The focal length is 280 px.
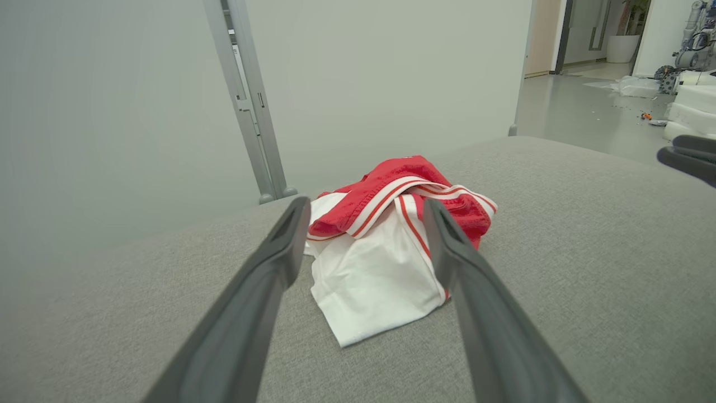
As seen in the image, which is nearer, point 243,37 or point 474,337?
point 474,337

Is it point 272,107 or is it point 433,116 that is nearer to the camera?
point 272,107

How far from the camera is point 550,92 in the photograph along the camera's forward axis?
2.844 metres

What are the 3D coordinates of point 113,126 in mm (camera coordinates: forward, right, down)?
(554, -513, -139)

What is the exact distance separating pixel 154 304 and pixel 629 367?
41.3cm

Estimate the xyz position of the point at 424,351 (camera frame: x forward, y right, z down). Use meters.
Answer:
(0.206, 0.051, 0.122)

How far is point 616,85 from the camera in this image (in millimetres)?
2587

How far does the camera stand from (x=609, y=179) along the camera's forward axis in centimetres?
41.0

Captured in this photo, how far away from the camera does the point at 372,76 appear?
0.775 m

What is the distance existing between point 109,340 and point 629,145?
225.4cm

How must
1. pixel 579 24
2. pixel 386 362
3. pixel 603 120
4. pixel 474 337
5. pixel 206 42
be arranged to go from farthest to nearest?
pixel 579 24
pixel 603 120
pixel 206 42
pixel 386 362
pixel 474 337

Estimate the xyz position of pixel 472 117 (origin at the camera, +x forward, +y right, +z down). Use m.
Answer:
(1.014, 0.429, -0.281)

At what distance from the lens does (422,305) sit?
0.230 metres

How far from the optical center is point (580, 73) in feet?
11.657

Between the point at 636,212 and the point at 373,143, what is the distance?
0.637m

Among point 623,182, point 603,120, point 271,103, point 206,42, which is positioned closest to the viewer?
point 623,182

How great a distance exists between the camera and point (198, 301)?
263 millimetres

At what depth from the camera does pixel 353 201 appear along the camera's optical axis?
10.09 inches

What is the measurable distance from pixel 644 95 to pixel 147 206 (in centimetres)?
360.6

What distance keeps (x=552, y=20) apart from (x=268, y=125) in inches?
182.03

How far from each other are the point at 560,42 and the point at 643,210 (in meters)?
4.738

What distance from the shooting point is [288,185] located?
0.790 metres

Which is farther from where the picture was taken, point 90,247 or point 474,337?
point 90,247
